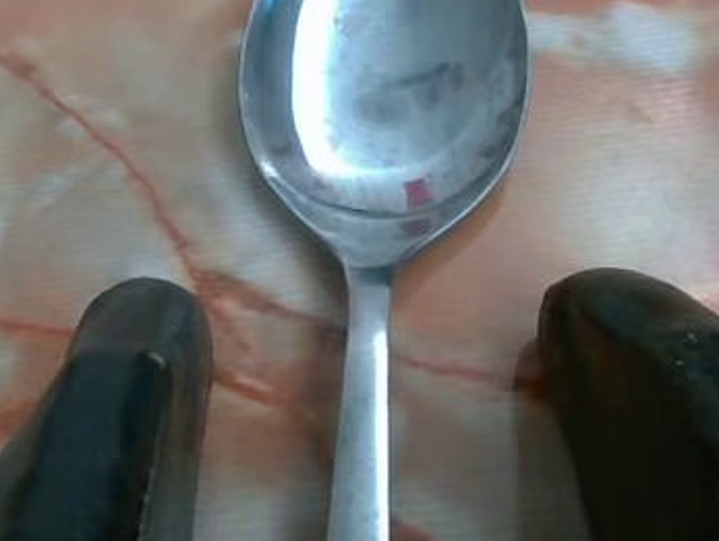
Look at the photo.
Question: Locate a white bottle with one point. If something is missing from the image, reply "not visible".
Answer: not visible

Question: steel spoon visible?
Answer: Yes

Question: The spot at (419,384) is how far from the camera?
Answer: Around 0.105 m

